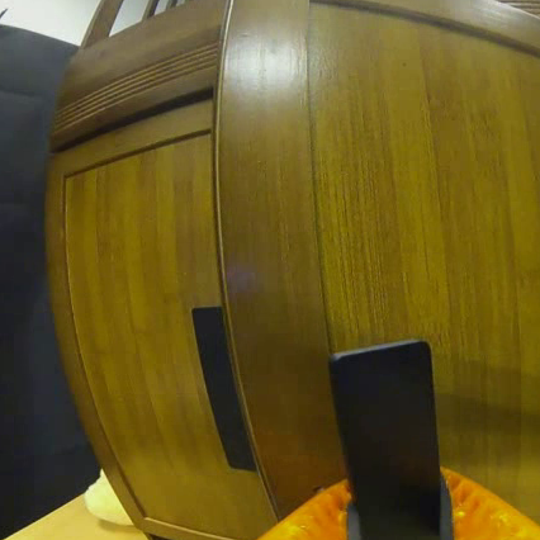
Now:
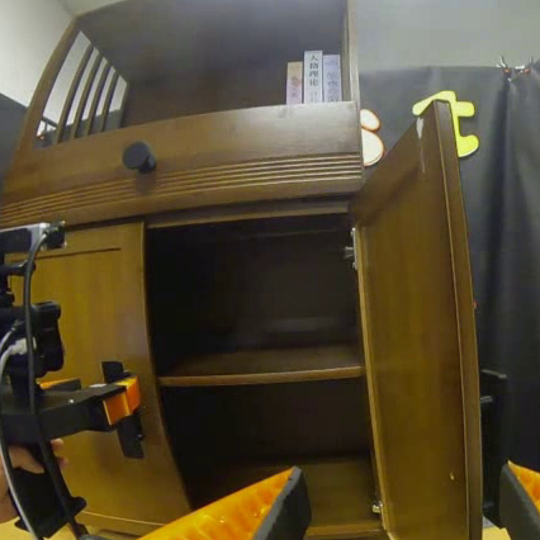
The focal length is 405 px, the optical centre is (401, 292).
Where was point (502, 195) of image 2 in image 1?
out of view
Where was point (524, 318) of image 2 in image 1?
out of view
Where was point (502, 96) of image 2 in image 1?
out of view
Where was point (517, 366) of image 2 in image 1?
out of view
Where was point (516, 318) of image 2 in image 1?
out of view
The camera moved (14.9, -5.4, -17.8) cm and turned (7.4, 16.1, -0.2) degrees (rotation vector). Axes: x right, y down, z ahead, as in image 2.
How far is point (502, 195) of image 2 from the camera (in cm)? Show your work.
Same point in image 1: out of view, so can't triangulate
Estimated depth: about 120.5 cm
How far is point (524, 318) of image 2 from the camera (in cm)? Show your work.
Same point in image 1: out of view, so can't triangulate
Estimated depth: about 108.8 cm
